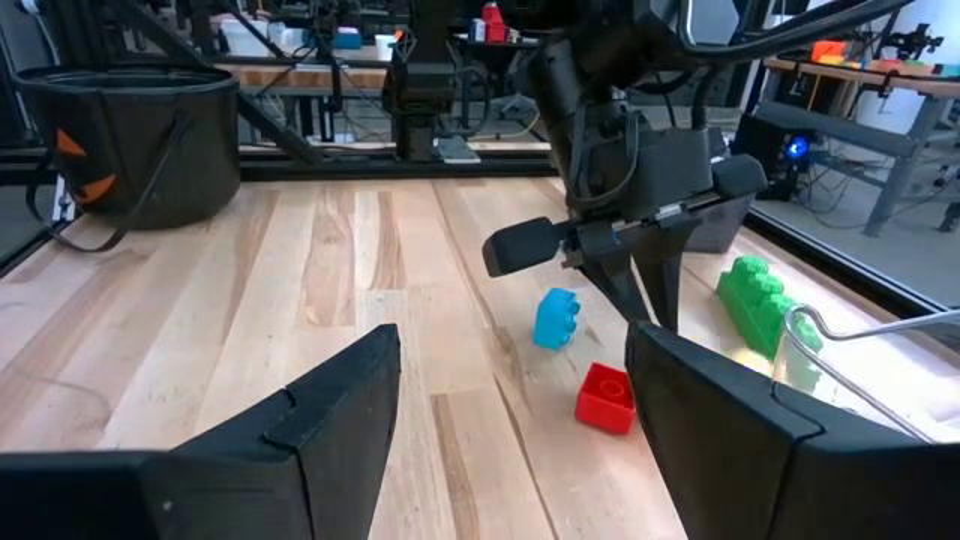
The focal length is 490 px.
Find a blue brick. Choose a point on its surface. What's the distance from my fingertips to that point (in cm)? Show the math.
Where the fingertips would meet: at (524, 348), depth: about 10.9 cm
Blue brick: at (558, 318), depth: about 33.8 cm
Ahead = object depth - fingertip depth = 33.8 - 10.9 = 22.9 cm
Right of the fingertips: about 4.6 cm
Down from the fingertips: about 1.9 cm
Total distance = sqrt(ahead^2 + right^2 + down^2) = sqrt(22.9^2 + 4.6^2 + 1.9^2) = 23.4 cm
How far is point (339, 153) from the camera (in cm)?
67.7
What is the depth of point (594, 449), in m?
0.277
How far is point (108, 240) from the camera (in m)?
0.454
